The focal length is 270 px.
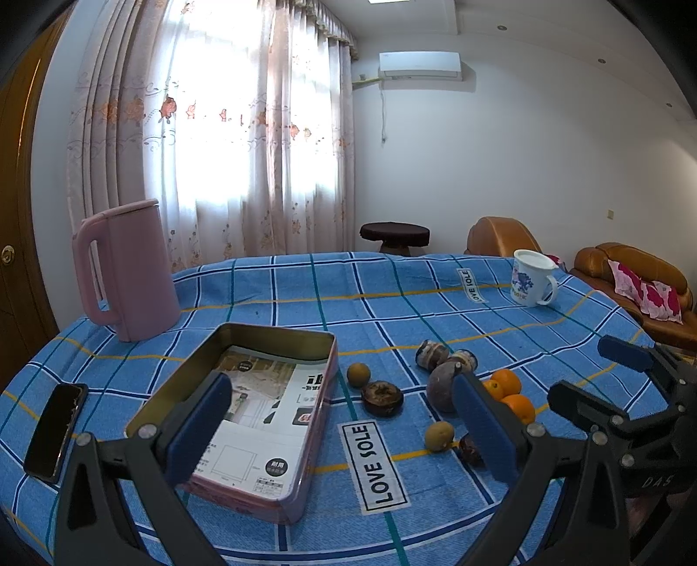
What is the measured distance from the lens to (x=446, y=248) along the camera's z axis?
2.447 m

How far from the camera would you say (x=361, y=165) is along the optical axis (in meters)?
2.460

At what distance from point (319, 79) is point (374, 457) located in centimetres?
239.4

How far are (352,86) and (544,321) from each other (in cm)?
282.9

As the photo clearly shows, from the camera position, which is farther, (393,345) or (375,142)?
(375,142)

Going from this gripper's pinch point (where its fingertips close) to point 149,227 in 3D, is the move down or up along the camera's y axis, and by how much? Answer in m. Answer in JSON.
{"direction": "up", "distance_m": 0.143}

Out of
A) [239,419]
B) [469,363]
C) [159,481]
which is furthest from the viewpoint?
[469,363]

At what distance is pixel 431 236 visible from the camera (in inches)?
97.23

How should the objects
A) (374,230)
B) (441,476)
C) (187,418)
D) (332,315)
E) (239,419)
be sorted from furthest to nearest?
(374,230) > (332,315) > (239,419) > (441,476) > (187,418)

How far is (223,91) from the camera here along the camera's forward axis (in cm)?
92.2

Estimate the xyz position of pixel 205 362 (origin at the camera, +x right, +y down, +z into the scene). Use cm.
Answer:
(-15.7, 7.6, 27.6)

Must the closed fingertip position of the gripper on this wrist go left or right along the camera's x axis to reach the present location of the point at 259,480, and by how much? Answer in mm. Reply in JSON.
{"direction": "left", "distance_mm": 64}

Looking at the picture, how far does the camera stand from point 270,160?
135.0cm

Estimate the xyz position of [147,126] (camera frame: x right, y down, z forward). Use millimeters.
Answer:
(-766, -677, 678)

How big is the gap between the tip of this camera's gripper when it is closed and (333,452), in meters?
0.119

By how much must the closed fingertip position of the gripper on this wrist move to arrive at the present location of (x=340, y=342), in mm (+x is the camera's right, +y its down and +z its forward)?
(0, 25, 225)

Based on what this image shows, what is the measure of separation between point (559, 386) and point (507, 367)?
215 mm

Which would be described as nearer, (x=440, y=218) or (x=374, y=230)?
(x=374, y=230)

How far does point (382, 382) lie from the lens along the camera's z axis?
0.831 feet

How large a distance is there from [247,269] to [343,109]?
7.595ft

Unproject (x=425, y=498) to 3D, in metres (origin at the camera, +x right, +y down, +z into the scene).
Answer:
(0.064, 0.153, 0.152)

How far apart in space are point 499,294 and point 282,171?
144.5 cm

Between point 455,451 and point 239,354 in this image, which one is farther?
point 239,354

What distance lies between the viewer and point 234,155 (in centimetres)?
115.5

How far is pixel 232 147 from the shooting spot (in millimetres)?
1126

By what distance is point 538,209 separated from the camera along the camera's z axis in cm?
193.6

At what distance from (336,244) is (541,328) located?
2.059m
